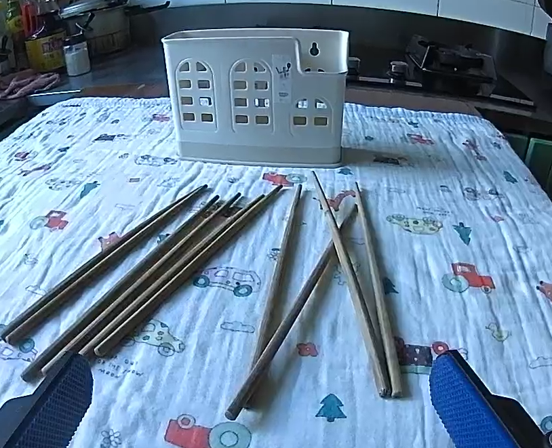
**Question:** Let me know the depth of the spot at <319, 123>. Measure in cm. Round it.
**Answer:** The depth is 44 centimetres.

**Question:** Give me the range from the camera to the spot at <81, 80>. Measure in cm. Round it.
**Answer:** The camera is 90 centimetres from the spot at <81, 80>.

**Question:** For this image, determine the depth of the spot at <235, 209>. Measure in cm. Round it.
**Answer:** It's 38 centimetres away.

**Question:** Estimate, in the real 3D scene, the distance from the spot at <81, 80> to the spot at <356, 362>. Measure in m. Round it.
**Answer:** I'd say 0.95 metres.

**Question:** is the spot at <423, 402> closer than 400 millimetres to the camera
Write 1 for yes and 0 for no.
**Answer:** 1

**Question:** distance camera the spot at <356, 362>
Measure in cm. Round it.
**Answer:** It's 24 centimetres away.

